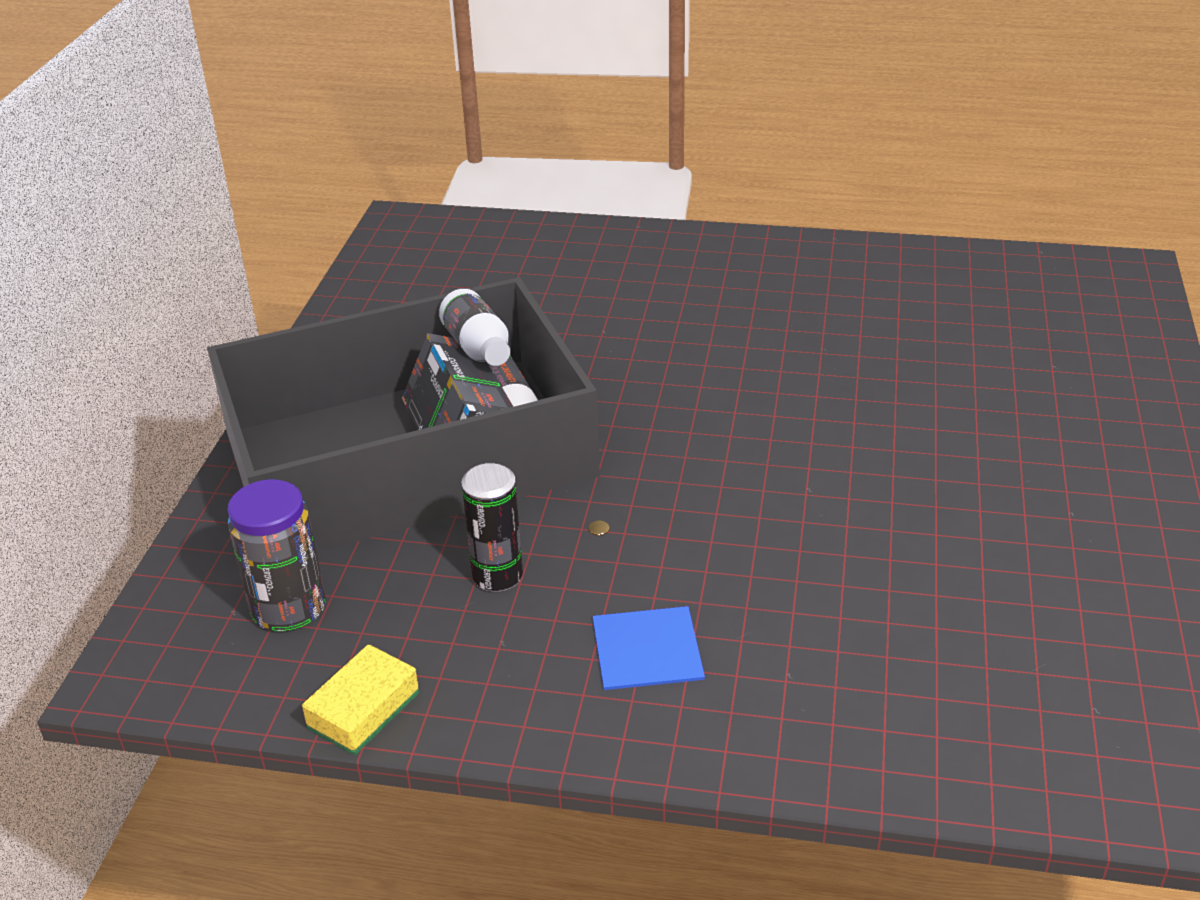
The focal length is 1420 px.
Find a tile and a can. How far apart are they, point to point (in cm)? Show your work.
Tile: at (647, 648), depth ≈ 139.6 cm
Can: at (492, 527), depth ≈ 141.3 cm
Gap in the image plane ≈ 19.4 cm
Depth gap = 141.3 - 139.6 = 1.7 cm
Total distance = √(gap in the image plane² + depth gap²) = √(19.4² + 1.7²) = 19.5 cm
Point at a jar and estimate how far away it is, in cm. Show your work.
Position in the image: (276, 555)
Opposite edges: (260, 481), (291, 629)
Apparent size = √((291 - 260)² + (629 - 481)²) = 151 px
Actual size ≈ 15.4 cm
Distance from the camera = focal length · actual size / apparent size = 1420 · 15.4 / 151 = 144.8 cm
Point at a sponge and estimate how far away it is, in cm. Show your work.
Position in the image: (361, 699)
Opposite edges: (320, 736), (401, 661)
Apparent size = √((401 - 320)² + (736 - 661)²) = 110 px
Actual size ≈ 10.1 cm
Distance from the camera = focal length · actual size / apparent size = 1420 · 10.1 / 110 = 130.4 cm
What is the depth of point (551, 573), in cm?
149.1
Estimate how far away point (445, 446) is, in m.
1.511
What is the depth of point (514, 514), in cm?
142.2
